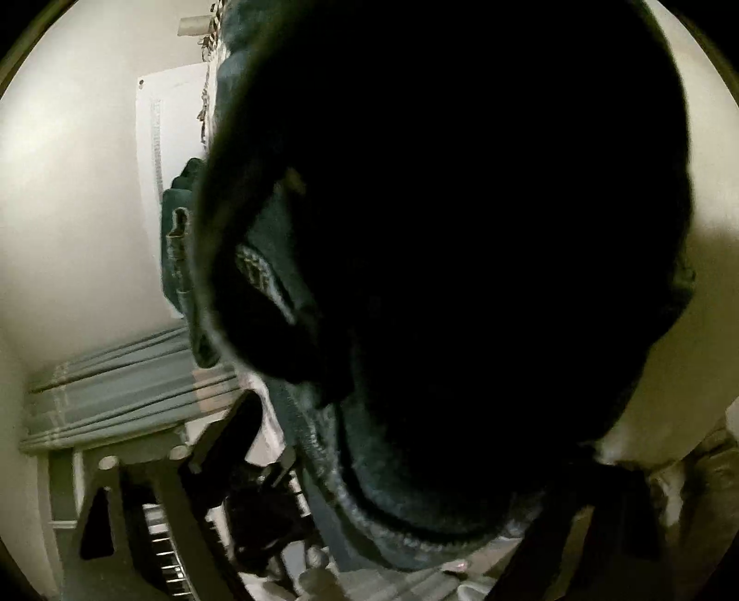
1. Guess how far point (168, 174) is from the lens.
1.49 metres.
